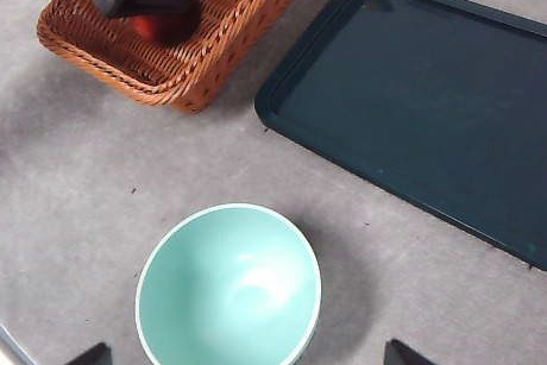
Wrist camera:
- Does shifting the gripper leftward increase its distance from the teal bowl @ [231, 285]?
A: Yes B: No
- B
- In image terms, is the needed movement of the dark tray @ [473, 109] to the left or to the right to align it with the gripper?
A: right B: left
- B
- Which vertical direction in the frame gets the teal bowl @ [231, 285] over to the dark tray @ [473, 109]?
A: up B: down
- A
